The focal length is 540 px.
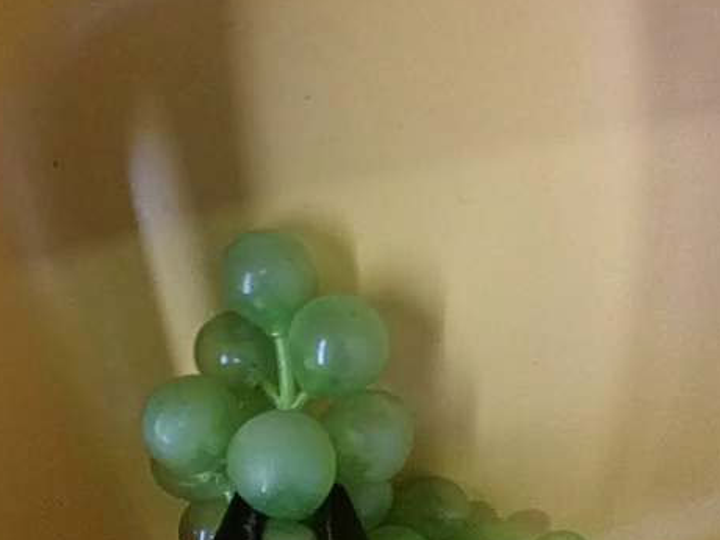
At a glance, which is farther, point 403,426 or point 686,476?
point 686,476

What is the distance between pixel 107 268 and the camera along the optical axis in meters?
0.11

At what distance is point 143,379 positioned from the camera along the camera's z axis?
12.0 cm

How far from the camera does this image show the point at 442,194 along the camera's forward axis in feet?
0.35

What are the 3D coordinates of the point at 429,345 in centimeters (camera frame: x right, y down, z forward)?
(1.6, 1.7, 11.8)

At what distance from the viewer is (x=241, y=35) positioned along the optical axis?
94mm

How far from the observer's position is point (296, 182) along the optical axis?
10.6 centimetres

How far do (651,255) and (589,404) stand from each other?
0.04 m

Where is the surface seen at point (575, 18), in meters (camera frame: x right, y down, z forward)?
(0.044, -0.049, 0.093)

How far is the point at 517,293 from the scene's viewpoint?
4.51 inches

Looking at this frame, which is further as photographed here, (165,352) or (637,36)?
(165,352)

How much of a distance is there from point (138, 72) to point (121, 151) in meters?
0.02

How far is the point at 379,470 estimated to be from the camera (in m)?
0.10

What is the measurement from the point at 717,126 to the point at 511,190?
5.3cm

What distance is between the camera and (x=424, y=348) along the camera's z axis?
0.12 meters

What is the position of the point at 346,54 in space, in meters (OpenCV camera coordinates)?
(-0.002, -0.041, 0.097)

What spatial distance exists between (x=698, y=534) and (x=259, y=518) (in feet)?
0.47

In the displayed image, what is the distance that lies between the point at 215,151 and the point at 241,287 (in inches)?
1.11

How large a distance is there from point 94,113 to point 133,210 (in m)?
0.02

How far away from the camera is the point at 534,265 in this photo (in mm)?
113

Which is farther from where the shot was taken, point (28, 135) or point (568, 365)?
point (568, 365)
